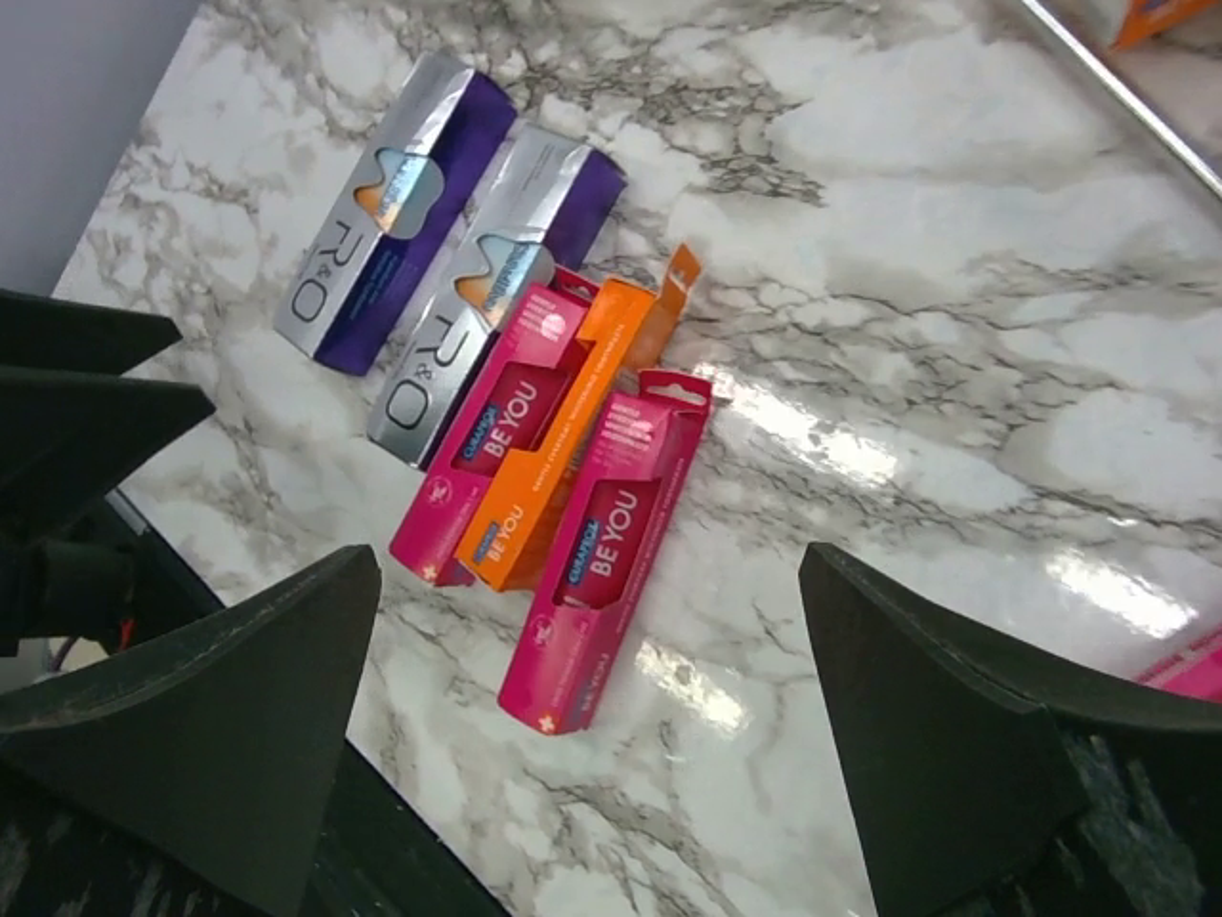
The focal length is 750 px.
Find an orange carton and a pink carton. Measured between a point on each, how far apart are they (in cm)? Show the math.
Orange carton: pixel (631, 323), depth ≈ 34.7 cm
Pink carton: pixel (646, 434), depth ≈ 33.9 cm
Gap across the image ≈ 5.2 cm
Depth gap = 34.7 - 33.9 = 0.8 cm
Total distance = √(gap across the image² + depth gap²) = √(5.2² + 0.8²) = 5.3 cm
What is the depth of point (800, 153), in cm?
36.8
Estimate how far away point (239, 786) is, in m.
0.10
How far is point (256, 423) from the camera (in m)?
0.49
